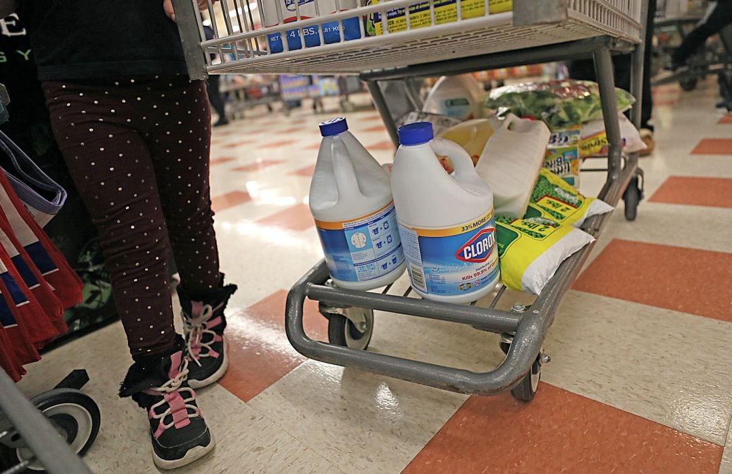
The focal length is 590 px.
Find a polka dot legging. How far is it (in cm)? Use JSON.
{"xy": [142, 190], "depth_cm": 96.3}
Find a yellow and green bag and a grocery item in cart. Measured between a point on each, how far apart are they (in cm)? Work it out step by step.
Yellow and green bag: at (533, 248), depth: about 95.6 cm
Grocery item in cart: at (442, 219), depth: about 87.4 cm
Difference across the image: about 16.5 cm
Depth difference = 95.6 - 87.4 = 8.2 cm
Total distance = sqrt(difference across the image^2 + depth difference^2) = sqrt(16.5^2 + 8.2^2) = 18.4 cm
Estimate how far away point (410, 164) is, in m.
0.876
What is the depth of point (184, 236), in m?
1.152
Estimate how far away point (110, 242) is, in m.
0.952
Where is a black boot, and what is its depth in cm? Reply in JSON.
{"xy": [169, 407], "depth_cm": 100.6}
